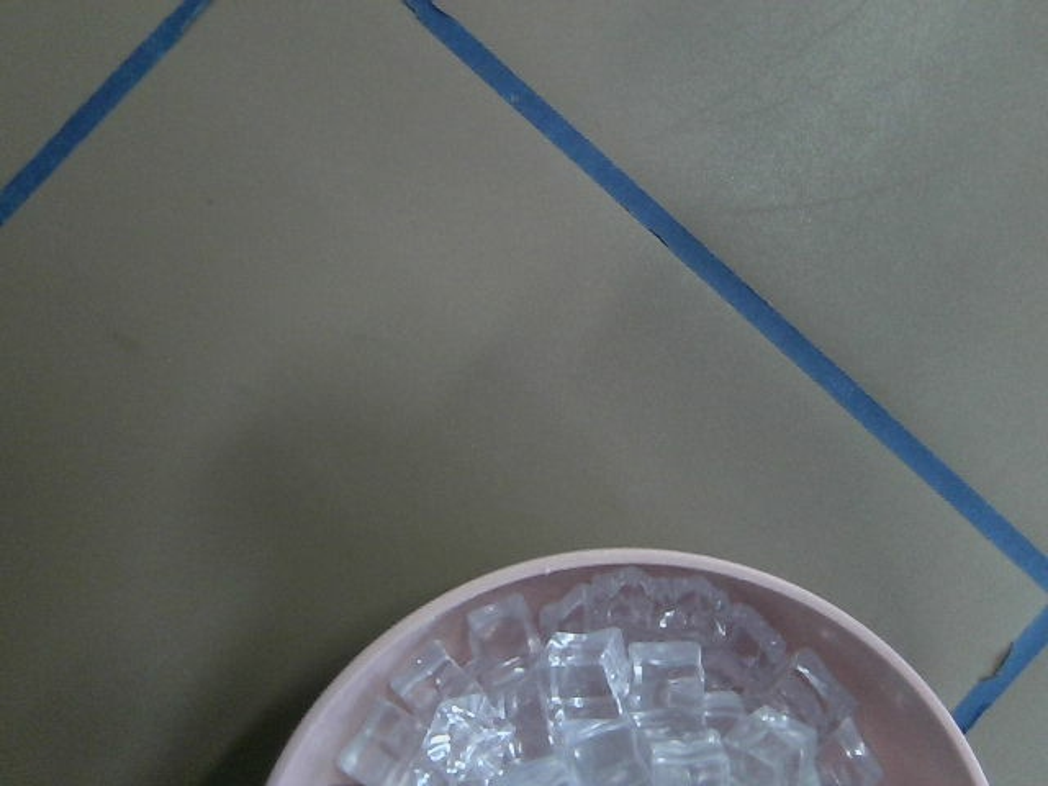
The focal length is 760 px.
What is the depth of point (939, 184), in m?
0.294
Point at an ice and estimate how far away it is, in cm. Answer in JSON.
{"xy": [587, 667], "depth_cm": 23.5}
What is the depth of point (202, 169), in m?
0.291
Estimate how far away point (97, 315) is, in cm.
29.0
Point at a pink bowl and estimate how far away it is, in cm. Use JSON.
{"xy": [922, 749], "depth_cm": 21.0}
